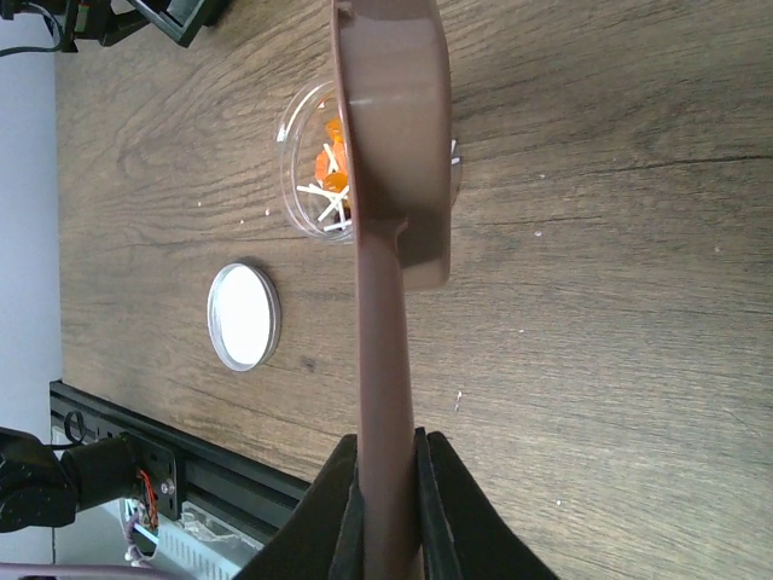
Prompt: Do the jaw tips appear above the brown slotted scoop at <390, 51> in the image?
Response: No.

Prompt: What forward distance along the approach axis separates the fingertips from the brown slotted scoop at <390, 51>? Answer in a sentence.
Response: The brown slotted scoop at <390, 51> is 3.5cm ahead.

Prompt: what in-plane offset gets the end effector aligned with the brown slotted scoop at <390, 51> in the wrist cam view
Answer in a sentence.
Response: Move 0.1cm to the left and 7.5cm up to align with the brown slotted scoop at <390, 51>.

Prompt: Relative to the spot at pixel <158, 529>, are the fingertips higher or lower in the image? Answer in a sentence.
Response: In the image, the fingertips appear higher than the spot at pixel <158, 529>.

